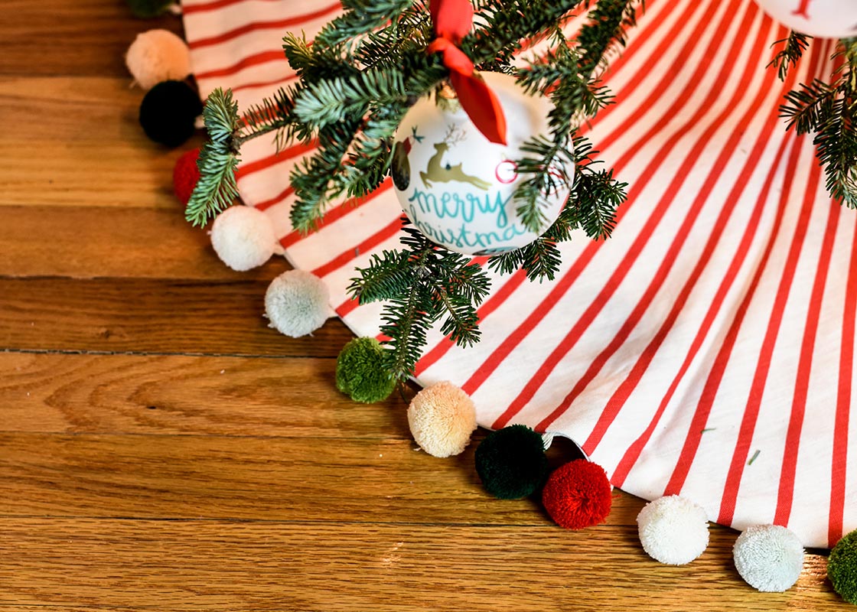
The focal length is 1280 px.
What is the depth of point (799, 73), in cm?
106.7
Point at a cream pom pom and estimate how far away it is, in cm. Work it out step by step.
Location: (442, 419)
Edge pixels: (438, 382), (445, 456)
Apparent span = sqrt((445 - 438)^2 + (456 - 382)^2) = 74 px
Physical span: about 5.0 cm
Distance = focal length * physical span / apparent span = 1280 * 5.0 / 74 = 86.5 cm
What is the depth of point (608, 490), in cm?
84.2
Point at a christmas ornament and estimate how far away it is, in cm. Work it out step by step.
Location: (469, 170)
Edge pixels: (469, 253), (484, 73)
Apparent span = sqrt((484 - 469)^2 + (253 - 73)^2) = 181 px
Physical span: about 9.9 cm
Distance = focal length * physical span / apparent span = 1280 * 9.9 / 181 = 70.0 cm
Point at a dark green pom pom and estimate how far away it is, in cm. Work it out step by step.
Location: (512, 462)
Edge pixels: (499, 497), (526, 425)
Apparent span = sqrt((526 - 499)^2 + (497 - 425)^2) = 77 px
Physical span: about 5.1 cm
Distance = focal length * physical span / apparent span = 1280 * 5.1 / 77 = 84.8 cm
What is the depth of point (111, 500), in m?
0.85
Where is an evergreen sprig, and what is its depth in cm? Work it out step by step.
Location: (421, 297)
Edge pixels: (401, 379), (434, 243)
Apparent span = sqrt((434 - 401)^2 + (379 - 243)^2) = 140 px
Physical span: about 8.7 cm
Distance = focal length * physical span / apparent span = 1280 * 8.7 / 140 = 79.5 cm
